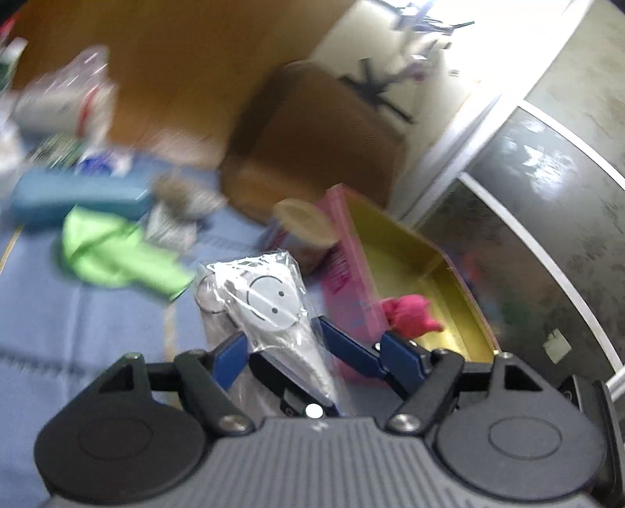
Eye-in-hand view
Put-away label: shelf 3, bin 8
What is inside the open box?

A small pink object

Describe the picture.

A gripper holds a clear plastic package with a smiley face over a blue-covered table, with a green cloth, a pink and yellow box and other items, and a brown chair behind.

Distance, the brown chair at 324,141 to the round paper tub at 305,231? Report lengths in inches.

approx. 10.0 inches

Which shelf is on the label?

Shelf 3

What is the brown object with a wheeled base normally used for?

Sitting on

